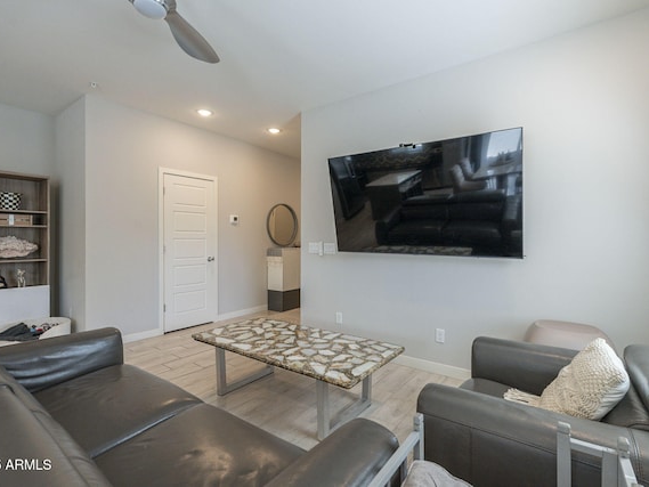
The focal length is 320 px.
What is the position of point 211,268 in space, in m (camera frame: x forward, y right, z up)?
(4.49, -1.57, -0.35)

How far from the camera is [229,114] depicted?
12.4 ft

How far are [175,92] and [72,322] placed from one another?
2.73 metres

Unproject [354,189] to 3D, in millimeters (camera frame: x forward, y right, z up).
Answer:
(2981, 282, 505)

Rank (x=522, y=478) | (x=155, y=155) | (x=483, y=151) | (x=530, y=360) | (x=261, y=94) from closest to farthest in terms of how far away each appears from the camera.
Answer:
(x=522, y=478) < (x=530, y=360) < (x=483, y=151) < (x=261, y=94) < (x=155, y=155)

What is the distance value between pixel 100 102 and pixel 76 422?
11.0ft

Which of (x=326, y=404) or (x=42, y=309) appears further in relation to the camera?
(x=42, y=309)

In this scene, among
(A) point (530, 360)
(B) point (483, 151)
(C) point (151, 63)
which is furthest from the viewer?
(C) point (151, 63)

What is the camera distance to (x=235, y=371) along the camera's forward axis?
9.44 feet

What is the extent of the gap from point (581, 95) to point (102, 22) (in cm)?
333

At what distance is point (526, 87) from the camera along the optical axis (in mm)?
2355

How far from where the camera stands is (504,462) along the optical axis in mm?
988

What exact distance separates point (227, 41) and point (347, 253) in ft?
6.90

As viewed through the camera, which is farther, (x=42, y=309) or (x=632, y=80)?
(x=42, y=309)

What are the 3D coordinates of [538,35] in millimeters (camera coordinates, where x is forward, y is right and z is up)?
(2241, 1545, 1495)

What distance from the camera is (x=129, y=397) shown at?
1494mm

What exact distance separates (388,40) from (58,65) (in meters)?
2.79

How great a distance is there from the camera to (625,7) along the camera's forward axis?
1.95m

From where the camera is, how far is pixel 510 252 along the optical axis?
228cm

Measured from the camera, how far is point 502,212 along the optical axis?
7.42 ft

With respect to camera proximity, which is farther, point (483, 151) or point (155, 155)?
point (155, 155)

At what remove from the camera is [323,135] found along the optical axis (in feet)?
11.5

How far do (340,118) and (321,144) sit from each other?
0.35 m
